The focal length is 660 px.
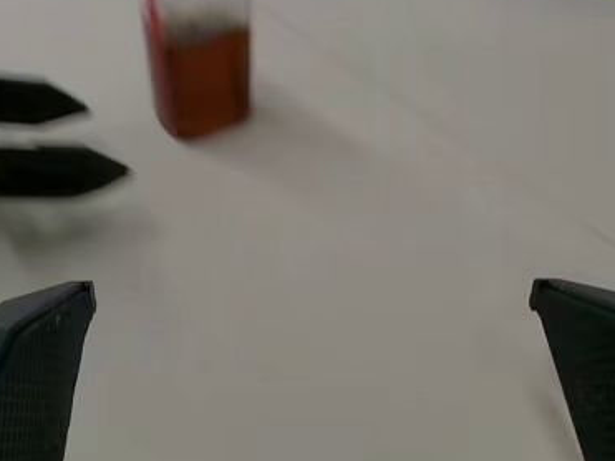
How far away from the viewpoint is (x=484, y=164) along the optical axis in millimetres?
393

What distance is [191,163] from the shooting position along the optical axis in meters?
0.380

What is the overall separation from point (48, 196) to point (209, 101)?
0.370ft

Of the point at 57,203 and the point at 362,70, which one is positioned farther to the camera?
the point at 362,70

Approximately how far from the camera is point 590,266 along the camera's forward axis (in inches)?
13.14

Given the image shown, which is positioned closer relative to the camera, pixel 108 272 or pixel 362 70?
pixel 108 272

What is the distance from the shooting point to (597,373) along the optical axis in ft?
0.292

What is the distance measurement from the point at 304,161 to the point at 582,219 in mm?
154

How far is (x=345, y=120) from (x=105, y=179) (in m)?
0.166

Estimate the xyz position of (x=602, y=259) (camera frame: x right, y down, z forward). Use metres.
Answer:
(0.145, 0.015, 0.338)

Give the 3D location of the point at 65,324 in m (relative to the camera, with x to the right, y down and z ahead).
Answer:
(-0.034, 0.013, 0.089)

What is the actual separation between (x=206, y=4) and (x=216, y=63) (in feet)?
0.118

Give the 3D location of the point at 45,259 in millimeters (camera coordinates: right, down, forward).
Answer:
(-129, 14, 309)

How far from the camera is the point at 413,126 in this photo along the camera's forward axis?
16.56 inches

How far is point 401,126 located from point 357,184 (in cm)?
6.8

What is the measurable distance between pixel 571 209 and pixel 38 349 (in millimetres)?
338

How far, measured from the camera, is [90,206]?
1.125 ft

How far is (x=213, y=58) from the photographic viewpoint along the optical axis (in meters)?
0.359

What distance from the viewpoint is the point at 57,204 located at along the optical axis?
13.43 inches

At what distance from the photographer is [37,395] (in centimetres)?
7.5
